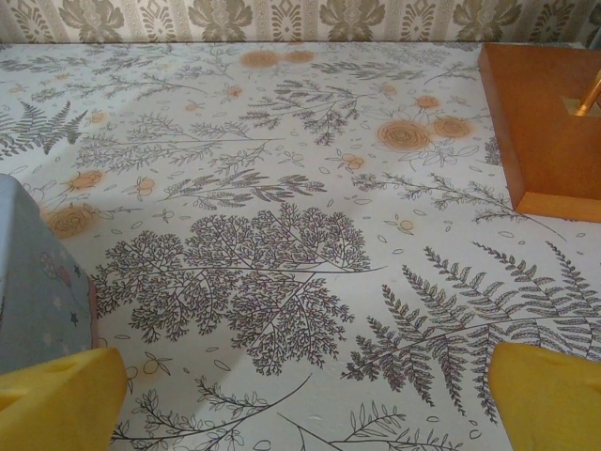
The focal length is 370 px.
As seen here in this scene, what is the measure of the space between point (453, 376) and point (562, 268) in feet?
0.314

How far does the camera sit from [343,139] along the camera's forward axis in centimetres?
28.3

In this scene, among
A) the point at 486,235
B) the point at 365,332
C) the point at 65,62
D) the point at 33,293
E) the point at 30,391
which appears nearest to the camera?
the point at 30,391

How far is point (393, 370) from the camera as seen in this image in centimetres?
16.7

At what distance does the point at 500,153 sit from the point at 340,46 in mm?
213

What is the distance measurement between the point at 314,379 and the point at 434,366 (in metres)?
0.056

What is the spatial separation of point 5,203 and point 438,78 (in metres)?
0.342

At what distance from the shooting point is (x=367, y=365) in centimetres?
16.9

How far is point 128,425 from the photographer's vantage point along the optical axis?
153 millimetres

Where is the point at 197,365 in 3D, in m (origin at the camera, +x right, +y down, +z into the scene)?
(-0.049, 0.065, 0.169)

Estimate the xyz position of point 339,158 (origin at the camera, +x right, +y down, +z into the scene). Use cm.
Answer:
(2.6, -4.9, 26.7)

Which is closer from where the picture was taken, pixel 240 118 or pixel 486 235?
pixel 486 235

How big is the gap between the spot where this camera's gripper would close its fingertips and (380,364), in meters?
0.088

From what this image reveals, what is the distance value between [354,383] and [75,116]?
31.0 centimetres

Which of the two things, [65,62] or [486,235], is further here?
[65,62]

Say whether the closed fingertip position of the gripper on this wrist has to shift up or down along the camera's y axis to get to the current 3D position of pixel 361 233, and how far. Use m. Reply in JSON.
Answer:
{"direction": "up", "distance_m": 0.031}

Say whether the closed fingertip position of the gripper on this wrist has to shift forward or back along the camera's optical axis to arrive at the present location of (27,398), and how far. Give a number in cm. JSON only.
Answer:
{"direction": "back", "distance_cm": 2.6}

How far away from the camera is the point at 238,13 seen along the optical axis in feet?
1.285

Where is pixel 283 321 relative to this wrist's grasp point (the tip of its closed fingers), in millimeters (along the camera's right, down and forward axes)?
(-11, 13, 90)

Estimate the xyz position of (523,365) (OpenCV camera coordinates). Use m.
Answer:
(0.049, 0.031, 0.080)

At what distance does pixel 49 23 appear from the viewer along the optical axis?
40.4 cm

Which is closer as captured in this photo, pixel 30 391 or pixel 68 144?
pixel 30 391

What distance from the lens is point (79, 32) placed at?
409 millimetres

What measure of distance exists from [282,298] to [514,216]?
0.153 metres

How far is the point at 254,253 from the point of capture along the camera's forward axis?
212mm

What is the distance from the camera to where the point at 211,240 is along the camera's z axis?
0.219 meters

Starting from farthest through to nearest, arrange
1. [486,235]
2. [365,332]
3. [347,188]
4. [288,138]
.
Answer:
[288,138], [347,188], [486,235], [365,332]
